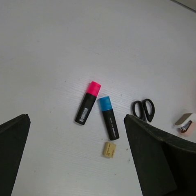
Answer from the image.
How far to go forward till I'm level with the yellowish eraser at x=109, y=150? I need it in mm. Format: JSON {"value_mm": 60}
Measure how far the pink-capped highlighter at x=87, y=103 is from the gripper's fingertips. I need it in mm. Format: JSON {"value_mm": 220}
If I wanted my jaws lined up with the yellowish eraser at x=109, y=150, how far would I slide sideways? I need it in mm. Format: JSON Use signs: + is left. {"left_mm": -66}
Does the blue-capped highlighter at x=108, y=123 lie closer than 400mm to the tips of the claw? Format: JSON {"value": true}
